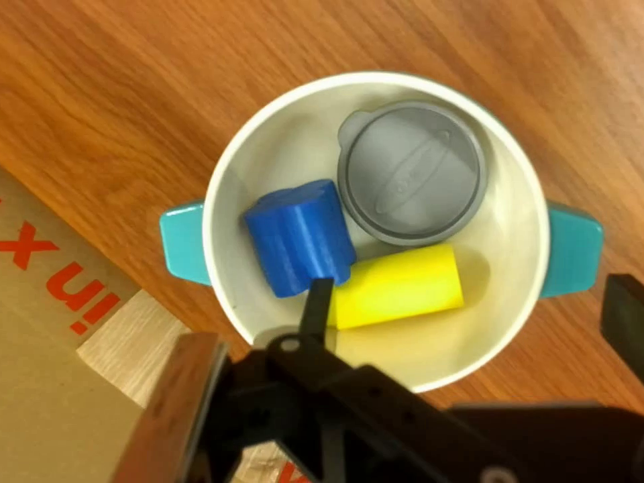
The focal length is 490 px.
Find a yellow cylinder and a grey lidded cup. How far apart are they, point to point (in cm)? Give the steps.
Yellow cylinder: pixel (400, 285), depth: about 21.2 cm
Grey lidded cup: pixel (413, 175), depth: about 21.9 cm
Difference in the image plane: about 4.9 cm
Depth difference = 21.9 - 21.2 = 0.7 cm
Total distance = sqrt(difference in the image plane^2 + depth difference^2) = sqrt(4.9^2 + 0.7^2) = 4.9 cm
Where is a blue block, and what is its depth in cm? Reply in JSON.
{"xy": [299, 235], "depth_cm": 20.0}
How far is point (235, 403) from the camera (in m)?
0.109
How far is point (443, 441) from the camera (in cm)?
7.6
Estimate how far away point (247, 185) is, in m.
0.196
